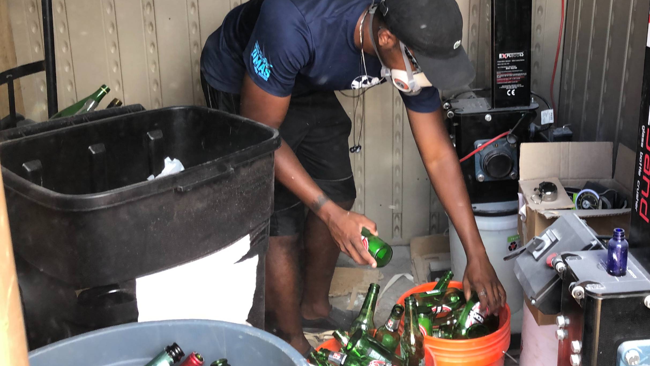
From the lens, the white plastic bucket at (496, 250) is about 278 centimeters away.
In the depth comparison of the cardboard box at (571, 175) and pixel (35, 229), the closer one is pixel (35, 229).
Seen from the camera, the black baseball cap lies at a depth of 211 centimeters.
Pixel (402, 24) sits 212 centimeters from the camera.
